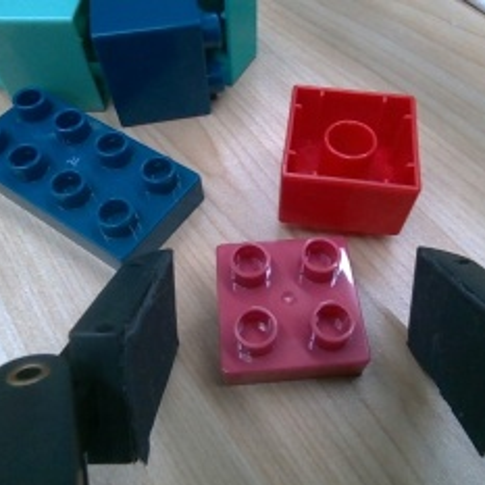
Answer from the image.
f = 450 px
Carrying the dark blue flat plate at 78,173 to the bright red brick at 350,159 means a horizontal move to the right in the frame.
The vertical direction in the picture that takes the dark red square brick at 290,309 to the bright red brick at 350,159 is up.
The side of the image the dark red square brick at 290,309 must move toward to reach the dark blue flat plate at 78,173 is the left.
